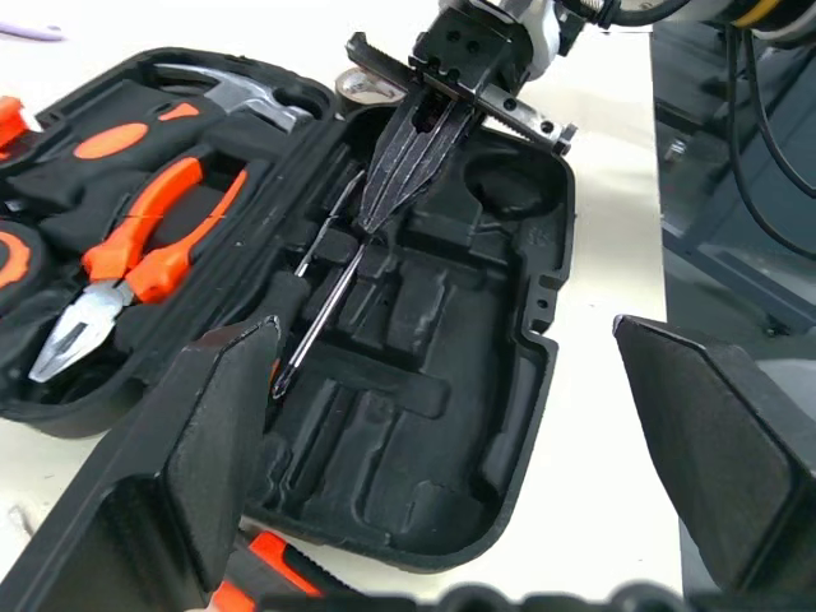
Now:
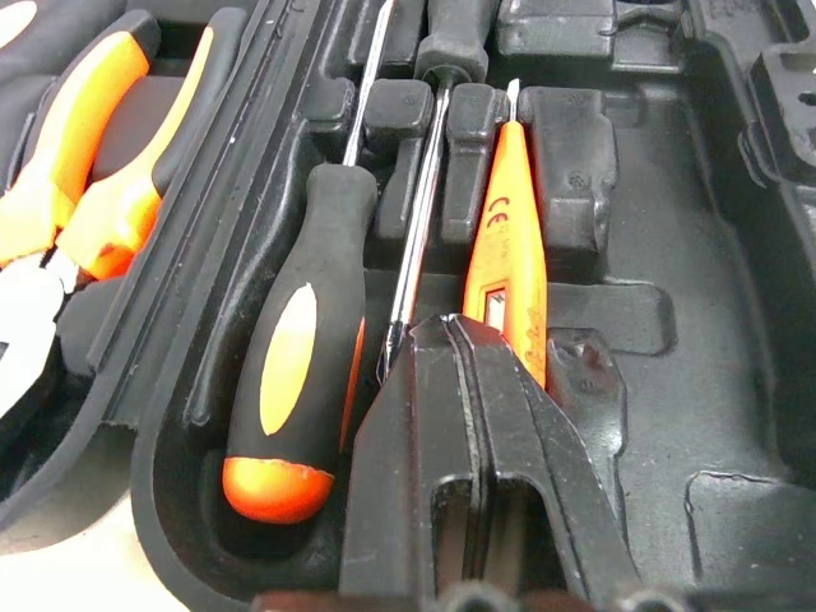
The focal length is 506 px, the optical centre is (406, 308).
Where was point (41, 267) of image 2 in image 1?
[113, 287]
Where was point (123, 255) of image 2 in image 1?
[161, 293]
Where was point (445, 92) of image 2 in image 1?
[365, 246]
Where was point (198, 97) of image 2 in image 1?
[227, 212]
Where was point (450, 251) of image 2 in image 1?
[339, 335]
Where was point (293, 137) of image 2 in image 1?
[274, 249]
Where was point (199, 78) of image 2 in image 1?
[231, 200]
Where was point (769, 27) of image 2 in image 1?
[553, 257]
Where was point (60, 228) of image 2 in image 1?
[129, 269]
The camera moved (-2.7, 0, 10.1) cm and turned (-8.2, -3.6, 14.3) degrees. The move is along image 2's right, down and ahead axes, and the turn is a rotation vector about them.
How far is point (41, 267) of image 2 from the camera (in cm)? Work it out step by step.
In image 1: (113, 287)
Lens distortion: small
With the camera's turn undone = (113, 287) rotated by (8.2, 3.6, -14.3) degrees = (147, 284)
Shift in x = 147 − 41 = 106 px
Pixels from centre = 147 − 406 = -259 px
Depth = (focal length × move right − pixels from centre × move ahead) / shift = (506 × (-2.7) − (-259) × 10.1) / 106 = (-1366.2 − (-2615.9)) / 106 = 1249.7 / 106 = 11.8 cm
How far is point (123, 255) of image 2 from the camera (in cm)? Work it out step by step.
In image 1: (161, 293)
Lens distortion: small
With the camera's turn undone = (161, 293) rotated by (8.2, 3.6, -14.3) degrees = (192, 278)
Shift in x = 192 − 123 = 69 px
Pixels from centre = 192 − 406 = -214 px
Depth = (focal length × move right − pixels from centre × move ahead) / shift = (506 × (-2.7) − (-214) × 10.1) / 69 = (-1366.2 − (-2161.4)) / 69 = 795.2 / 69 = 11.5 cm
